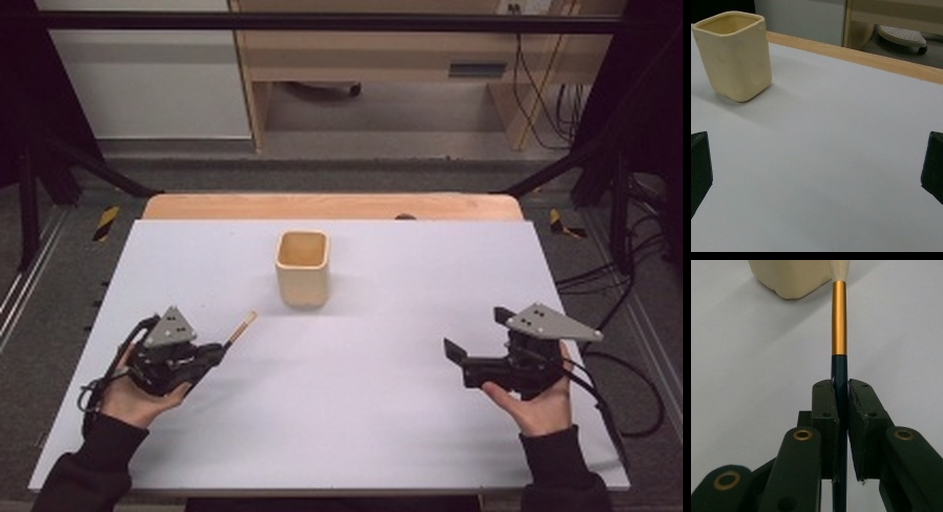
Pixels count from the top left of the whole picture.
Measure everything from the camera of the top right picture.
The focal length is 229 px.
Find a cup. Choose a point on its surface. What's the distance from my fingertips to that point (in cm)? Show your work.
Where the fingertips would meet: at (813, 139), depth ~ 11.2 cm
Cup: at (733, 56), depth ~ 29.6 cm
Ahead = object depth - fingertip depth = 29.6 - 11.2 = 18.4 cm
Right of the fingertips ~ -8.9 cm
Down from the fingertips ~ -9.7 cm
Straight-line distance = sqrt(ahead**2 + right**2 + down**2) = sqrt(18.4**2 + (-8.9)**2 + (-9.7)**2) = 22.6 cm
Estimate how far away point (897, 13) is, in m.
1.26
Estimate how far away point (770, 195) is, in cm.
23.5
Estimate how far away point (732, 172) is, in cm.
25.9
